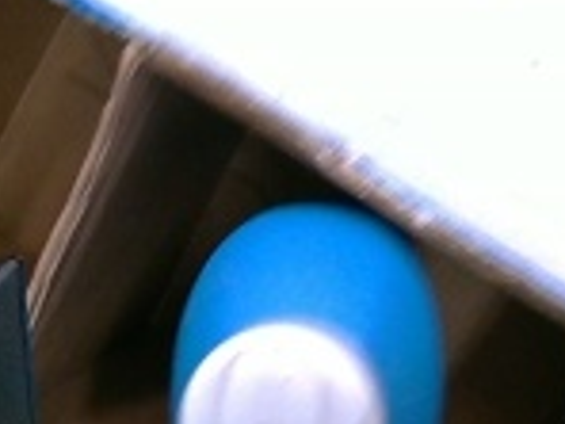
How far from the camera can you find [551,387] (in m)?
0.308

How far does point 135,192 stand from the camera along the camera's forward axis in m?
0.199

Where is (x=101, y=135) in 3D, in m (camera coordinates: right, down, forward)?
(-0.035, -0.015, 0.161)

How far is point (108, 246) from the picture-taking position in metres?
0.200

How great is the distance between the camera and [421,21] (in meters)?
0.313

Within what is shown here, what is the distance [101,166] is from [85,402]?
0.306 ft

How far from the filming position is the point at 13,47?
31.1cm

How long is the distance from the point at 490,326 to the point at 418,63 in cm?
10.1

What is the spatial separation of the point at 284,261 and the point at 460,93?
0.181 metres

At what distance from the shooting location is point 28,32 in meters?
0.315

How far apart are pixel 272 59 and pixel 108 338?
0.414 ft

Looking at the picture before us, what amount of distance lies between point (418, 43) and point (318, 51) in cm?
3.6

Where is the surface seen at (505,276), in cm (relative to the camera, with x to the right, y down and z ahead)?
(3.9, 1.2, 15.0)

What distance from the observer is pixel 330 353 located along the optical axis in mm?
128

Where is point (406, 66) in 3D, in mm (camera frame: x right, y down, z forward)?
(45, -52, 314)

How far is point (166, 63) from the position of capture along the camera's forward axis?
15.9 cm

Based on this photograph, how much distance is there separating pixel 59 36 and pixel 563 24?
0.189 m

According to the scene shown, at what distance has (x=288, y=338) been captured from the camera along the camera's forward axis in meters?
0.128
